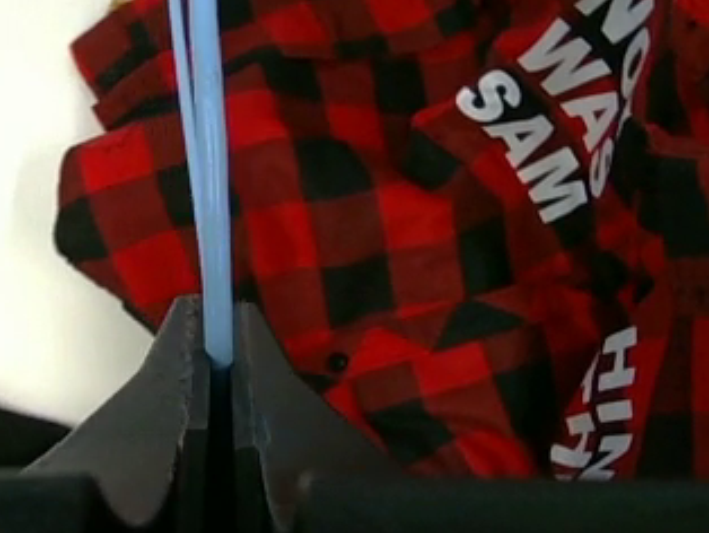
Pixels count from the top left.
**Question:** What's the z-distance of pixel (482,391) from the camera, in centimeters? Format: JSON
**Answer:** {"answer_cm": 51.5}

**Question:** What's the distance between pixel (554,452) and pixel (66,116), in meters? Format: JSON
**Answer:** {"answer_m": 0.361}

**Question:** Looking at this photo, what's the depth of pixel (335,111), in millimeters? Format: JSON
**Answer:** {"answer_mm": 533}

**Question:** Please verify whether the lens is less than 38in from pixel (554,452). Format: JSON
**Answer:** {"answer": true}

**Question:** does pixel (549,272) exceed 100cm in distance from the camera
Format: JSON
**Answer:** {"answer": false}

